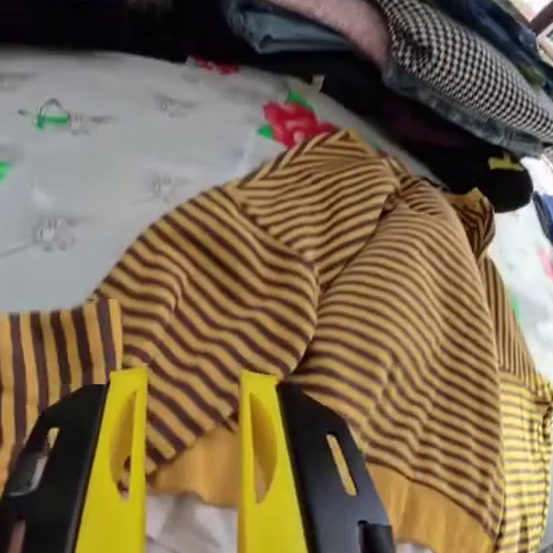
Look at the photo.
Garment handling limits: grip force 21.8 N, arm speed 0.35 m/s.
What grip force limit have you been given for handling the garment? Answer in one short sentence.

The grip force limit is 21.8 N.

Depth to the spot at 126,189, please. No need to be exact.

0.34 m

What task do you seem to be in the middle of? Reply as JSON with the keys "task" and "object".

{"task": "handling or folding clothes", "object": "striped knit garment"}

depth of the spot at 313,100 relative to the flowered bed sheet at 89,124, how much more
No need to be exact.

0.26 m

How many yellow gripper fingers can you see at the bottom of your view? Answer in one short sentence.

Two yellow gripper fingers are visible.

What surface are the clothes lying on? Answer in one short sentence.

They are lying on what looks like a bed covered with a pale floral sheet.

